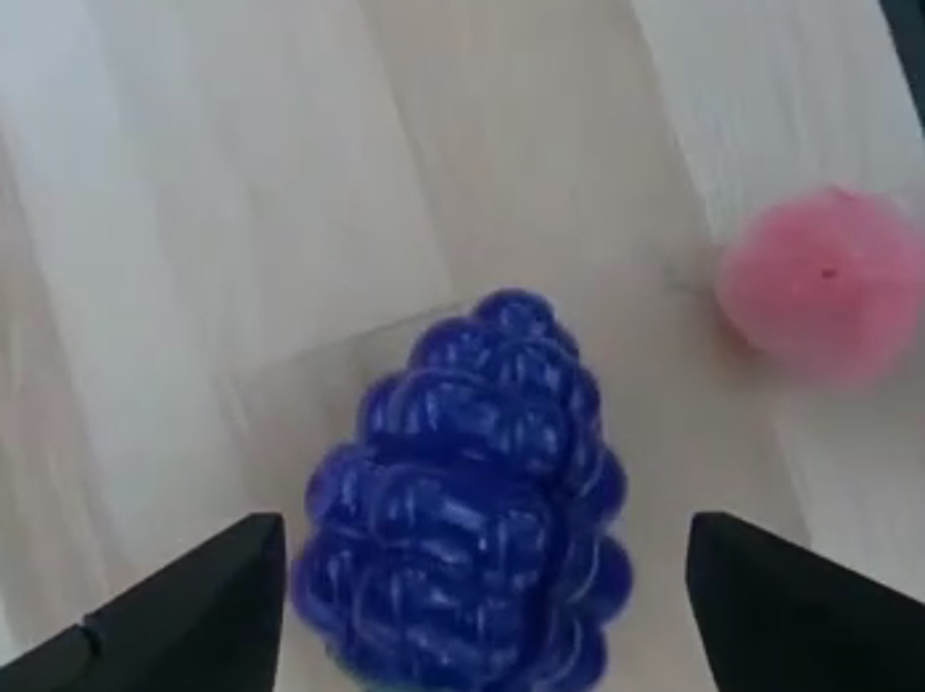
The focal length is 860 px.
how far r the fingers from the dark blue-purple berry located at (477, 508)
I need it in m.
0.007 metres

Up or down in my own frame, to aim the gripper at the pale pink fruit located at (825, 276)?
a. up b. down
a

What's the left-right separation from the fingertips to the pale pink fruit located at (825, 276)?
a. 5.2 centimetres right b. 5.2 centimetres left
a

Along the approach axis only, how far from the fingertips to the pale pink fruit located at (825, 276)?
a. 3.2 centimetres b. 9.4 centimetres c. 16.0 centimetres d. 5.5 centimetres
a

